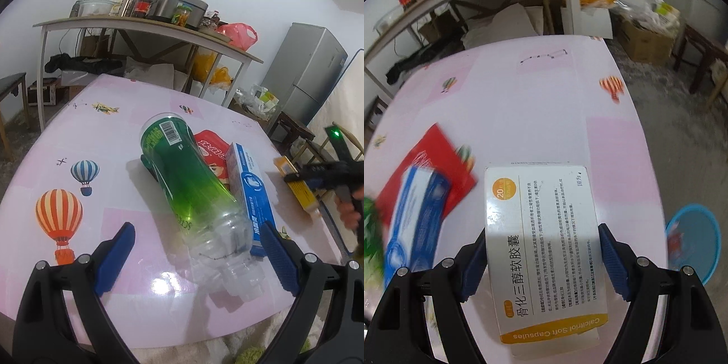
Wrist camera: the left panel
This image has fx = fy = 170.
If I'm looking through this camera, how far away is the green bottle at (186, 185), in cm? Estimated at 16.5 centimetres.
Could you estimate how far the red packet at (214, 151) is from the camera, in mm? 334 millimetres, roughly.
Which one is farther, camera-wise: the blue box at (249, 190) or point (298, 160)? Point (298, 160), it's more distant.
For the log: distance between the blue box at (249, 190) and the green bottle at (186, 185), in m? ~0.106 metres
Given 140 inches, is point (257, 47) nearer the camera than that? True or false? True
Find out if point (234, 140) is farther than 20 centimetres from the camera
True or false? True
